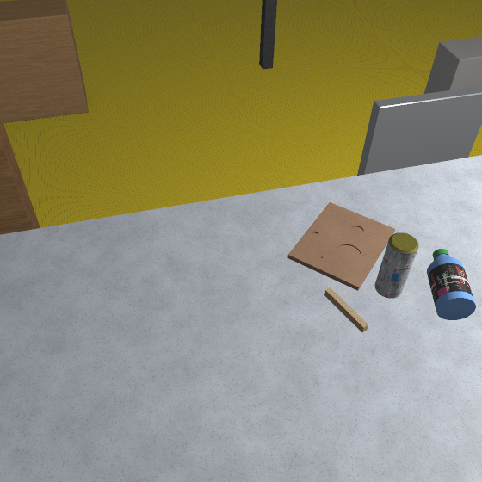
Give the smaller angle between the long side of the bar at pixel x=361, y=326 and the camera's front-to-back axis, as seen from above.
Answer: 36 deg.
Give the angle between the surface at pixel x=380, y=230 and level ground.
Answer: 0 deg.
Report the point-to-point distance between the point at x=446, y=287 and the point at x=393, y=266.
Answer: 0.11m.
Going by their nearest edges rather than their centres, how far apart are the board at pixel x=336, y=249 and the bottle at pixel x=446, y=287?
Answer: 0.10m.
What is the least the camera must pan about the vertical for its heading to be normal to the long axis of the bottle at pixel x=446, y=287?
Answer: 87 deg.
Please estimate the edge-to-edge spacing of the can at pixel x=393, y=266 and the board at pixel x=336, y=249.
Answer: 0.02m.
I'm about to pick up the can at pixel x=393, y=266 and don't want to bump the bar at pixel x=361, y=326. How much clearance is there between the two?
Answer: 0.08m.
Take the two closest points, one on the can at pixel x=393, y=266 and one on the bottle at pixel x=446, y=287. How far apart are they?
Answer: 0.05m.
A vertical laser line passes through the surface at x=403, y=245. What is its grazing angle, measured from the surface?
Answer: 89 deg.
